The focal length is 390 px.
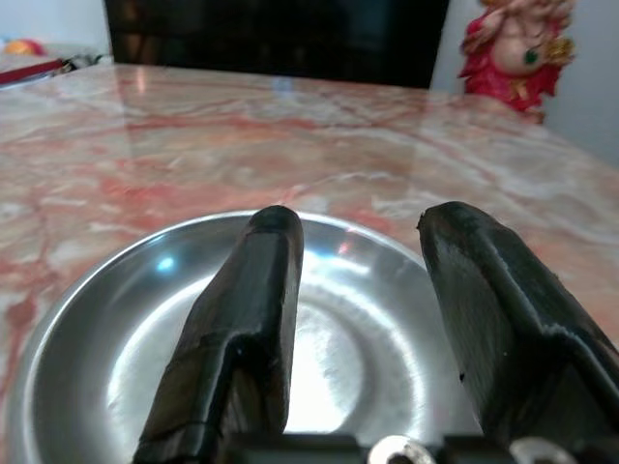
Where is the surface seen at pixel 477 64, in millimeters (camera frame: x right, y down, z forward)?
(514, -494, 1158)

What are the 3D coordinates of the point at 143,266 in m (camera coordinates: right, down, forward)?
(-0.090, 0.021, 0.214)

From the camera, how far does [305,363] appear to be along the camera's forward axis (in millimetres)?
197

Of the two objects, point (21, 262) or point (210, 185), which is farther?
point (210, 185)

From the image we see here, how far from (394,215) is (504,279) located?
0.280 metres

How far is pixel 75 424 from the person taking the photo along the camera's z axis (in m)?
0.146

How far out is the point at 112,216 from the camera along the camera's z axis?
305mm

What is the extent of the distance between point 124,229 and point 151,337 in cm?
12.3

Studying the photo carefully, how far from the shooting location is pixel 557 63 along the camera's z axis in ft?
3.661

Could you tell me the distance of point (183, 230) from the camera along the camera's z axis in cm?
23.2

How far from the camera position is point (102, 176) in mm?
363

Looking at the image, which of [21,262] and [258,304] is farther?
[21,262]

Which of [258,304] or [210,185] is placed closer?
[258,304]

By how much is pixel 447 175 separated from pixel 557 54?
98.6 cm

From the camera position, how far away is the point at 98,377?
168mm

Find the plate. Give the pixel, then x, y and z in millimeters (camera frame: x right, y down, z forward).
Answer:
[107, 329], at (-96, 48, 186)

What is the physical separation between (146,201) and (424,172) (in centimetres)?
28.7

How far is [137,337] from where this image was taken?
0.632ft
